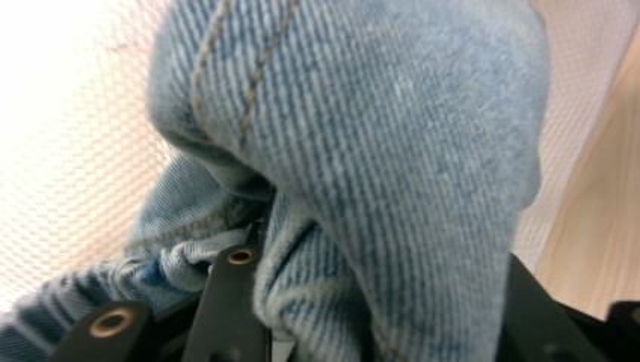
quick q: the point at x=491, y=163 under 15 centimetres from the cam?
Yes.
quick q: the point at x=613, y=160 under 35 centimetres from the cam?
Yes.
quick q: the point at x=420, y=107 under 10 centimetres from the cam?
Yes.
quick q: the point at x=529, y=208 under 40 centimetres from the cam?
Yes.
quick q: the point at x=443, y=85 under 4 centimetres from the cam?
No.
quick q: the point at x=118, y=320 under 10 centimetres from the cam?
Yes.
